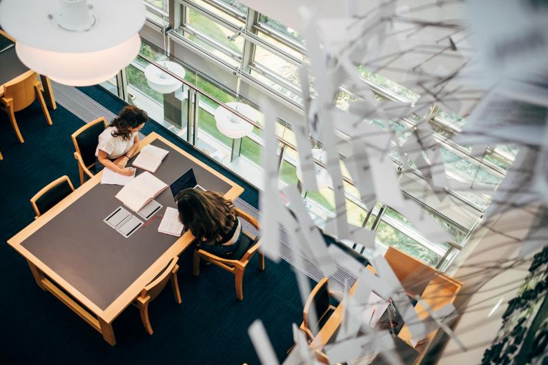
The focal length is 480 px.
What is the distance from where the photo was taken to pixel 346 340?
3.73ft

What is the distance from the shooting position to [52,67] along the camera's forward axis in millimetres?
2365

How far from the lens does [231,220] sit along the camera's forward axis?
14.2 feet

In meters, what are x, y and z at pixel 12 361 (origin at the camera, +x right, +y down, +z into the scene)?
(-2.34, 1.60, 4.26)

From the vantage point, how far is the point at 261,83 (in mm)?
8321

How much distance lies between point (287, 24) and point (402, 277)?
10.4 feet

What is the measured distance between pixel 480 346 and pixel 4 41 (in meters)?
6.44

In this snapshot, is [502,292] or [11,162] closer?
[502,292]

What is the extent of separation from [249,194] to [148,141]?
4.66 feet

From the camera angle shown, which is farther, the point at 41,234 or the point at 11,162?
the point at 11,162

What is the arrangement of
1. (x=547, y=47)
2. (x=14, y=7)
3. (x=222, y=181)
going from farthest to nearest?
(x=222, y=181)
(x=14, y=7)
(x=547, y=47)

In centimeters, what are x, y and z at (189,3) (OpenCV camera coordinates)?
(-144, -306, 813)

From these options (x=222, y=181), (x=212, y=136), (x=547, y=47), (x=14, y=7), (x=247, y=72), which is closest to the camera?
(x=547, y=47)

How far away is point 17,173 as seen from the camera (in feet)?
18.2

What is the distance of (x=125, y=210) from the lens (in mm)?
4447

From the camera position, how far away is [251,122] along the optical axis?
192 inches

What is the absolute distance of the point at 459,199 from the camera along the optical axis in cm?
129

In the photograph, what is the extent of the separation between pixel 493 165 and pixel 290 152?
3.28m

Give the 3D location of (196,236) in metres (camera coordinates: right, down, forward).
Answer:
(-0.70, 0.48, 4.29)

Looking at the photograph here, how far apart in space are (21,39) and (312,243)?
6.21 ft

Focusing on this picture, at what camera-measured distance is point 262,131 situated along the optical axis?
0.96 metres

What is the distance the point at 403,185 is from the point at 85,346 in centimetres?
420

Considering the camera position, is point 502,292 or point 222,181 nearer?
point 502,292
